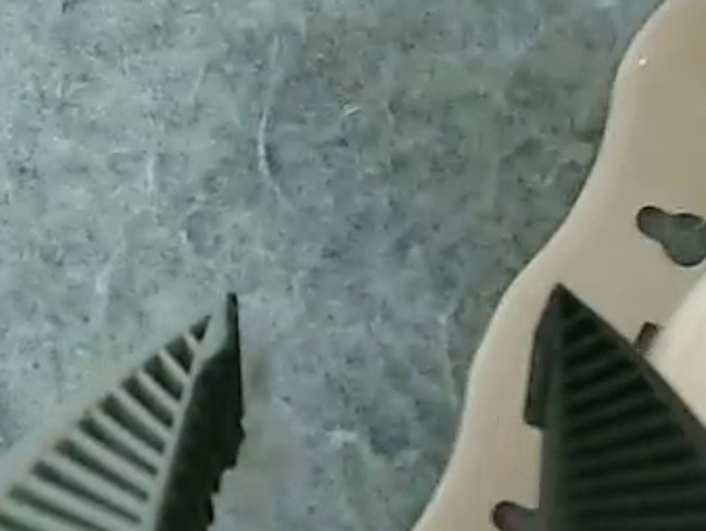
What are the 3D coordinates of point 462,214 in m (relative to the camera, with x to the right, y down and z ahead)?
(0.022, -0.010, 0.194)

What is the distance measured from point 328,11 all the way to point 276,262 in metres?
0.05

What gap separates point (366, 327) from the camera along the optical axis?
193mm

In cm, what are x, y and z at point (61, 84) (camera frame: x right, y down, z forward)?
(-5.7, -3.5, 18.3)

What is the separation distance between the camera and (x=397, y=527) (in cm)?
19.7

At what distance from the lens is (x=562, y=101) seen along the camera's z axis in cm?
19.5

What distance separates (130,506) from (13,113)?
11.1cm

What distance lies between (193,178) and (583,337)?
0.09 m

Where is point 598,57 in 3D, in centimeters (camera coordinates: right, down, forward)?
(5.0, -4.3, 19.5)

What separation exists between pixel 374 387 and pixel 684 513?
105 millimetres

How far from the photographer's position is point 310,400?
7.63 inches

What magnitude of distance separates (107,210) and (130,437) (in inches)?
3.43

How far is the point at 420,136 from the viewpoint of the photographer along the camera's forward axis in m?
0.19

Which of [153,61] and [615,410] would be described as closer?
[615,410]

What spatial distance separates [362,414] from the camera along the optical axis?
0.20 meters

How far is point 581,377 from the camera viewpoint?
115 millimetres

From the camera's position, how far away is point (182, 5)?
0.19 m

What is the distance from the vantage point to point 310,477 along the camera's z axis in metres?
0.20

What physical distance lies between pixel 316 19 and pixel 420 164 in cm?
3.6
